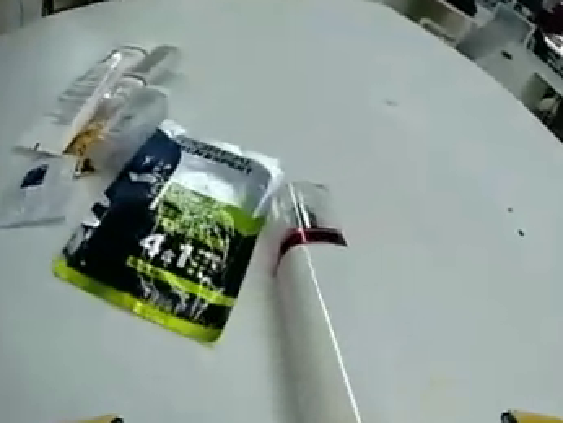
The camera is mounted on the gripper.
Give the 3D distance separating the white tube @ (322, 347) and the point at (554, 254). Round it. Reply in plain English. Estimated: 36 centimetres.
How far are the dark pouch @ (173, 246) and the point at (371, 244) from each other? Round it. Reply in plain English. Roughly 14 centimetres in a straight line.
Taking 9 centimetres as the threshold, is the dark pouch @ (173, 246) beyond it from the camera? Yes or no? Yes.
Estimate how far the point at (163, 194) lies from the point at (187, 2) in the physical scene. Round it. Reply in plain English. 48 centimetres
